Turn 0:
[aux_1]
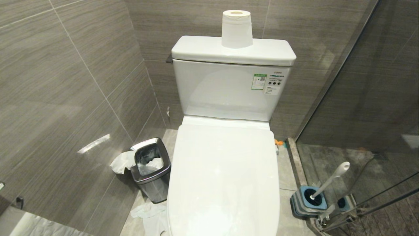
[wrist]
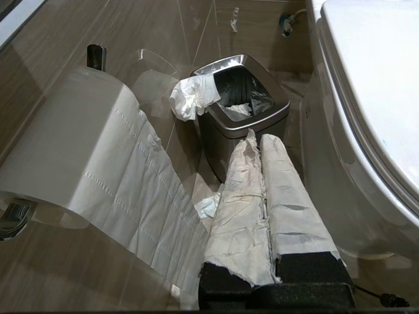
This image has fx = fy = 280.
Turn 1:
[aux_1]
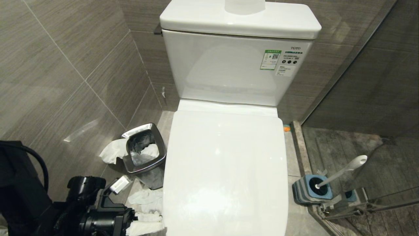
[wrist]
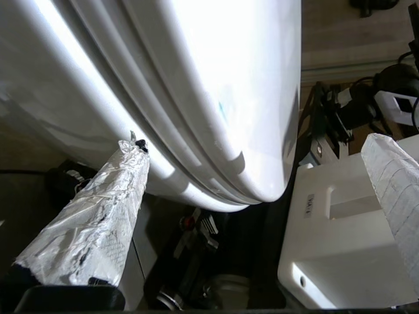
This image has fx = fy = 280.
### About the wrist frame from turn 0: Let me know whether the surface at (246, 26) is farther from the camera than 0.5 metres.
Yes

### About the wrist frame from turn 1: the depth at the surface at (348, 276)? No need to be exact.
0.29 metres

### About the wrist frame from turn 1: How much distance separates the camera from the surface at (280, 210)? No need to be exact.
0.37 metres

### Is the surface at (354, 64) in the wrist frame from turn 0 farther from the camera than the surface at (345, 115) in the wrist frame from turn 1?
No

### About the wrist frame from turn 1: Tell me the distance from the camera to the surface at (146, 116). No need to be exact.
0.13 metres

